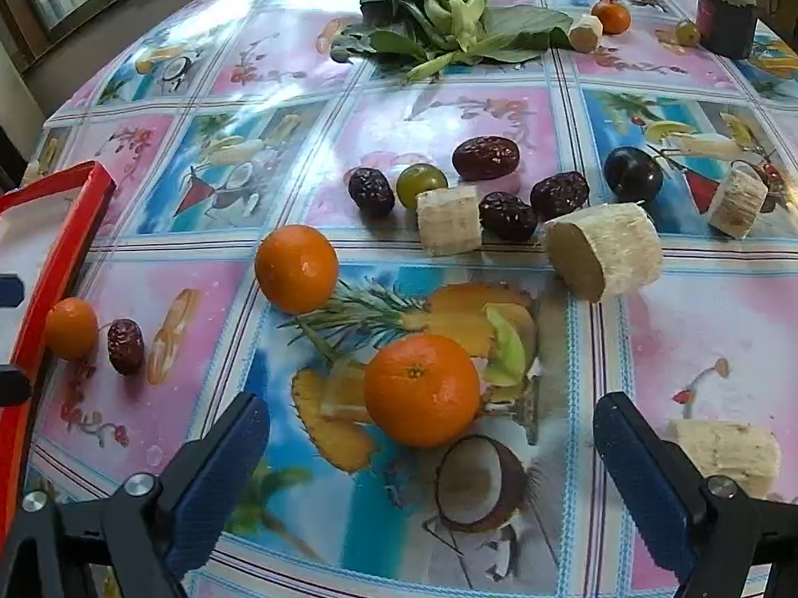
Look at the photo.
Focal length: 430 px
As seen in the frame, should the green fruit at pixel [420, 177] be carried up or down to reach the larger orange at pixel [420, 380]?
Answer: Down
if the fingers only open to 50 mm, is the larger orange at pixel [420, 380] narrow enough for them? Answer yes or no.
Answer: Yes
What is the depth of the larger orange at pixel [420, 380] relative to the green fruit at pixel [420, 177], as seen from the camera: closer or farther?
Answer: Closer
